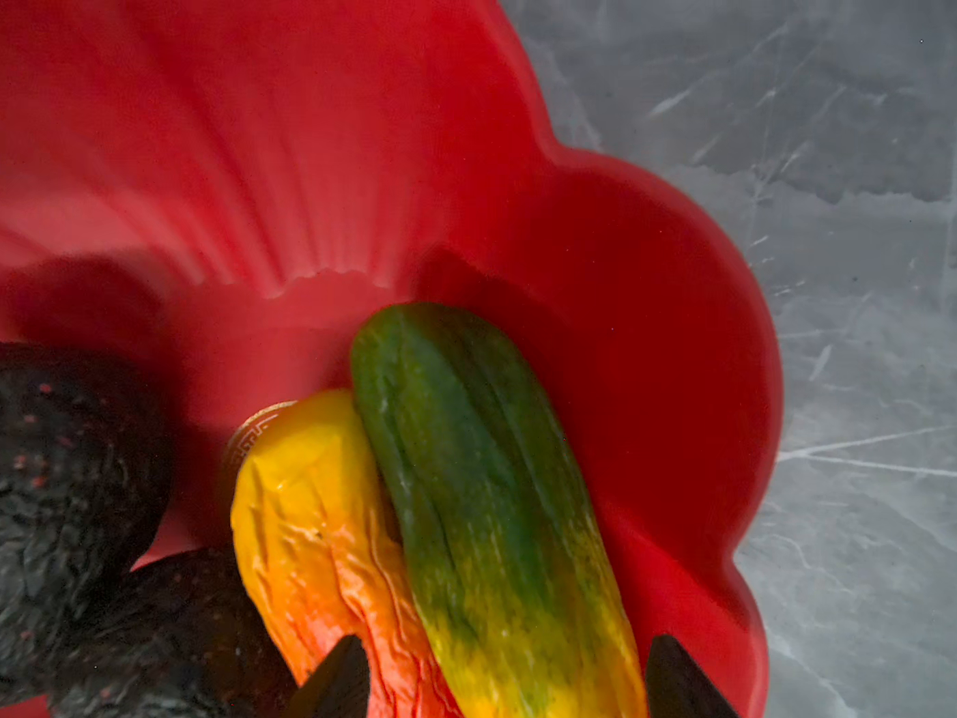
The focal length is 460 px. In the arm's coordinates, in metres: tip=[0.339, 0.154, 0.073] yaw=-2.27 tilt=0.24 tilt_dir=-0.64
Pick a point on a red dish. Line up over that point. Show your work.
Red dish: at (168, 183)
Where the gripper would land: (509, 653)
Error right in the image: about -0.082 m
Error up in the image: about 0.093 m
Image right, in the arm's axes = (cos(yaw), sin(yaw)) = (cos(-2.27), sin(-2.27)) = (-0.644, -0.765)
Image up, in the arm's axes = (-sin(yaw), cos(yaw)) = (0.765, -0.644)
Move = error right * image right + error up * image up = -0.082 * (-0.644, -0.765) + 0.093 * (0.765, -0.644) = (0.124, 0.003) m
New position = tip + move = (0.339, 0.154) + (0.124, 0.003) = (0.463, 0.157) m
Length of the move = sqrt(0.124^2 + 0.003^2) = 0.124 m
Lined up before the move (within 0.02 m)? 0.124 >= 0.02, so no
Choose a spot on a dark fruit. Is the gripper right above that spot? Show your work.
Dark fruit: at (22, 441)
Where the gripper would land: (509, 653)
Error right in the image: about -0.101 m
Error up in the image: about 0.041 m
Image right, in the arm's axes = (cos(yaw), sin(yaw)) = (cos(-2.27), sin(-2.27)) = (-0.644, -0.765)
Image up, in the arm's axes = (-sin(yaw), cos(yaw)) = (0.765, -0.644)
Move = error right * image right + error up * image up = -0.101 * (-0.644, -0.765) + 0.041 * (0.765, -0.644) = (0.096, 0.051) m
New position = tip + move = (0.339, 0.154) + (0.096, 0.051) = (0.435, 0.205) m
Length of the move = sqrt(0.096^2 + 0.051^2) = 0.109 m
Lined up (within 0.02 m)? 0.109 >= 0.02, so no
